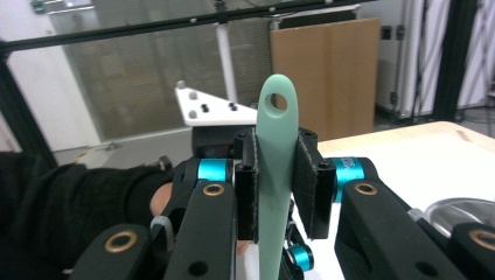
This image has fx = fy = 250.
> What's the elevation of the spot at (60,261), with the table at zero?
It's 0.038 meters up.
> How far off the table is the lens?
It's 0.270 meters up.
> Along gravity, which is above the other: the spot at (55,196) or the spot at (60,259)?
The spot at (55,196) is higher.
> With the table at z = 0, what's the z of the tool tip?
The tips are 0.221 meters up.
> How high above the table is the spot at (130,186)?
Its height is 0.128 meters.
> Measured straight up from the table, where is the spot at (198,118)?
It's 0.224 meters up.
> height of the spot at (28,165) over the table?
It's 0.153 meters up.
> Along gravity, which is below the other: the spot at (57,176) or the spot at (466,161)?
It's the spot at (466,161).
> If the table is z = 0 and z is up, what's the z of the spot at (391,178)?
Its height is 0.000 meters.
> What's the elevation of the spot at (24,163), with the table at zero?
Its height is 0.156 meters.
